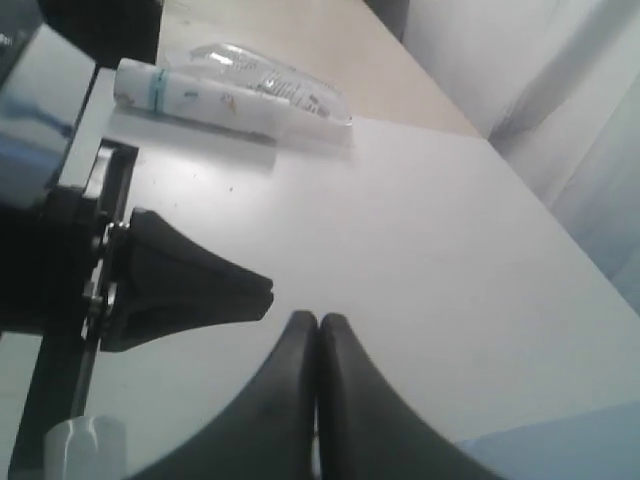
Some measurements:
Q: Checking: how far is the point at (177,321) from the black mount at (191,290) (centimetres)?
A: 1.5 centimetres
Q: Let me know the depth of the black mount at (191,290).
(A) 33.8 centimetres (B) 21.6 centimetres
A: (B)
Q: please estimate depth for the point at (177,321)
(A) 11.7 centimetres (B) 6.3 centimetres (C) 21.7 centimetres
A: (C)
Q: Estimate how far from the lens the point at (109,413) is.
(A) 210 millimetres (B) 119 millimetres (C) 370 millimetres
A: (C)
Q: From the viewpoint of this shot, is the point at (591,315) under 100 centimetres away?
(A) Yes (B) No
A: (A)
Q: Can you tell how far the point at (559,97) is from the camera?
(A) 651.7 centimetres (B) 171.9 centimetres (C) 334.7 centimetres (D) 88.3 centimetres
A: (D)
